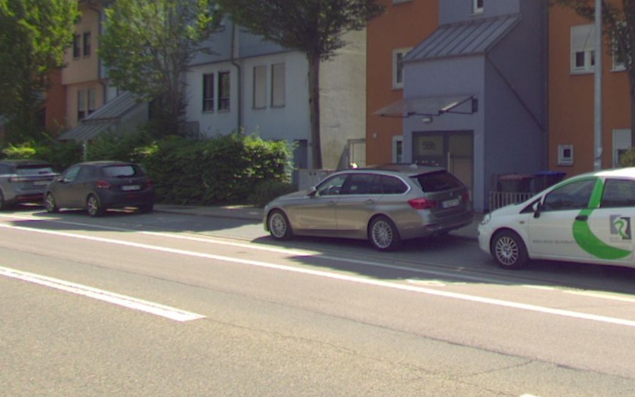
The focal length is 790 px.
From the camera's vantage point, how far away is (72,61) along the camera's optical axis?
41.3m

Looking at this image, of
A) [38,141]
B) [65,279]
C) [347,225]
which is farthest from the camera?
[38,141]

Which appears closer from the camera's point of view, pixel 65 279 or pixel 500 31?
pixel 65 279

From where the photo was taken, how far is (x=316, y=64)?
23.2 metres

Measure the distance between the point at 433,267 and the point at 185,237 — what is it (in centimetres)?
742

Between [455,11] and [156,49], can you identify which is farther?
[156,49]

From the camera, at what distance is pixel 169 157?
2565 cm

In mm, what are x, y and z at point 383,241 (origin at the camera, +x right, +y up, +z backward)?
(1206, -737, -14142)

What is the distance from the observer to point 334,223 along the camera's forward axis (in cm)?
1485

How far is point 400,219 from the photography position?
13.8 m

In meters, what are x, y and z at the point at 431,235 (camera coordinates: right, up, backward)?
(2.00, -0.63, -13.60)

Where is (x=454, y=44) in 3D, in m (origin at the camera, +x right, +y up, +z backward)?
(3.63, 3.98, -20.48)

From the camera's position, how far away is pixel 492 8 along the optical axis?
2040 centimetres

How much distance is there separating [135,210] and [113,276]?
42.0 feet

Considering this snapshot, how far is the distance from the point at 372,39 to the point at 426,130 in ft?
20.6

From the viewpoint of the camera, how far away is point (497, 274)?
1184 centimetres

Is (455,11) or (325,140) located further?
(325,140)

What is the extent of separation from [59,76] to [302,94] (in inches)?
769

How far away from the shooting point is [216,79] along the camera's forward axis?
31.7 m

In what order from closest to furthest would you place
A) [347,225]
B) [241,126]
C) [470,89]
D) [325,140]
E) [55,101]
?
[347,225]
[470,89]
[325,140]
[241,126]
[55,101]

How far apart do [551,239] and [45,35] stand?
30.0 m

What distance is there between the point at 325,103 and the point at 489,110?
884 cm

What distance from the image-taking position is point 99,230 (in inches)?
802
